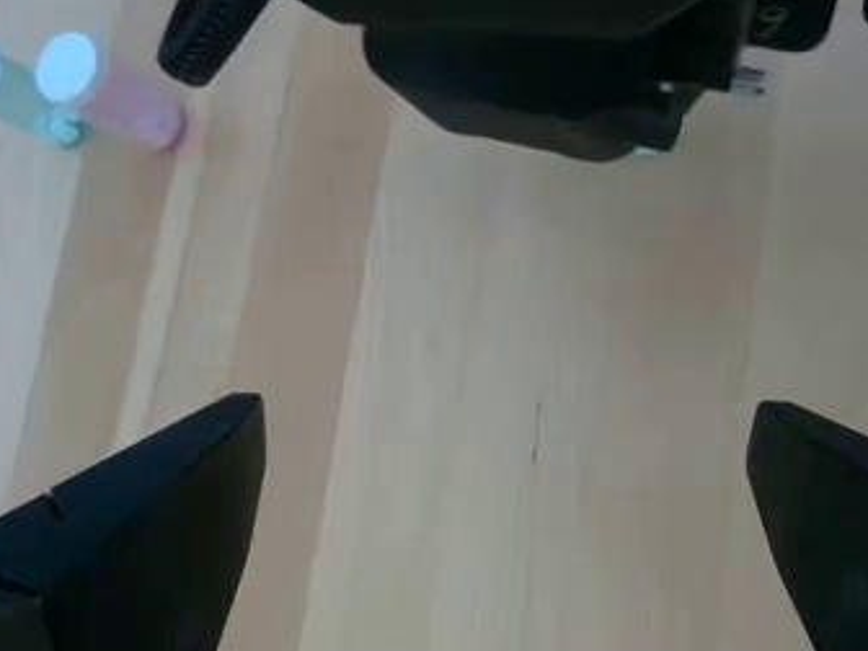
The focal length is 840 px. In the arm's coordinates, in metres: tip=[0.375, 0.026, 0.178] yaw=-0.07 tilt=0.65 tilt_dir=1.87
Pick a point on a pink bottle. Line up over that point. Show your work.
Pink bottle: pixel (65, 96)
Spot straight below the gripper: (612, 484)
Gap right in the image ~ -0.180 m
Gap up in the image ~ 0.136 m
Image right, in the arm's axes = (cos(yaw), sin(yaw)) = (cos(-0.07), sin(-0.07)) = (0.998, -0.070)
Image up, in the arm's axes = (-sin(yaw), cos(yaw)) = (0.070, 0.998)
Move = gap right * image right + gap up * image up = -0.180 * (0.998, -0.070) + 0.136 * (0.070, 0.998) = (-0.170, 0.148) m
New position = tip + move = (0.375, 0.026) + (-0.170, 0.148) = (0.205, 0.174) m
Distance to move = sqrt((-0.170)**2 + 0.148**2) = 0.225 m
Lined up before moving (within 0.02 m)? 0.225 >= 0.02, so no
